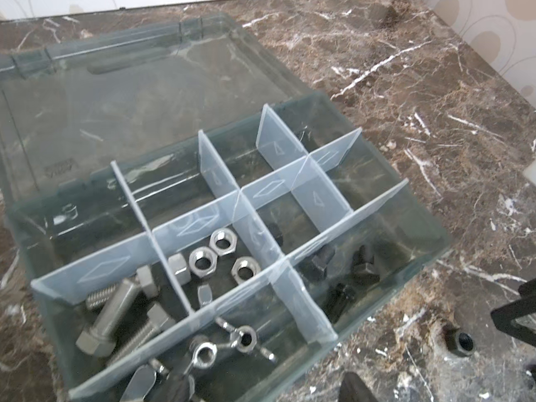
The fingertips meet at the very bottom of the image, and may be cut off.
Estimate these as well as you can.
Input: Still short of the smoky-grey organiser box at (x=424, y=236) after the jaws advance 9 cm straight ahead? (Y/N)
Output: Y
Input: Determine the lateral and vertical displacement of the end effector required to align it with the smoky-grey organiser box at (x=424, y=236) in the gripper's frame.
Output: right by 15.5 cm and down by 3.8 cm
